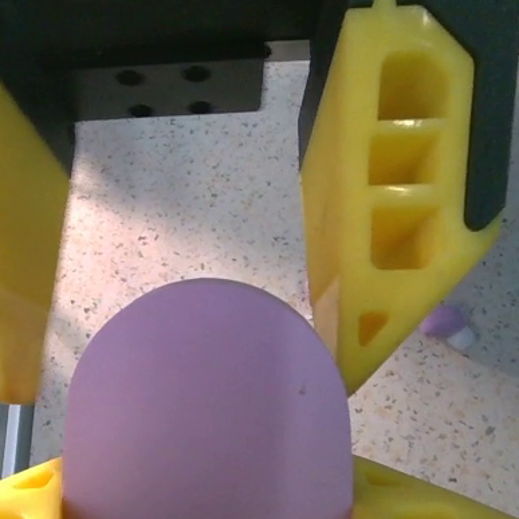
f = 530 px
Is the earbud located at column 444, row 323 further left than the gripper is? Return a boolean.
False
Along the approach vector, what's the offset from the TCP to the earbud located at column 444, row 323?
6.2 inches
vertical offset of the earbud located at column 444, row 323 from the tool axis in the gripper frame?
2.2 inches down
